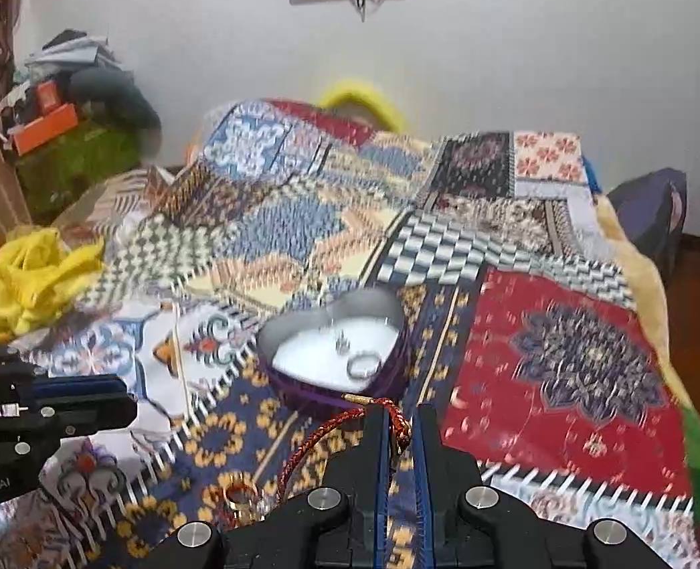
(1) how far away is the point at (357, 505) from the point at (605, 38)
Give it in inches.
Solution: 59.1 in.
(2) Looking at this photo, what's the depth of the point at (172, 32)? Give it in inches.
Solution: 52.9 in.
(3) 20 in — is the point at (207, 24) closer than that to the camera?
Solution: No.
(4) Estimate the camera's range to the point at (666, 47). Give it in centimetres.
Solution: 91.5 cm.
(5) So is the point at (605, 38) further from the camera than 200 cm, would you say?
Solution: No.
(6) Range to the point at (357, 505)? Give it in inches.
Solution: 3.0 in.
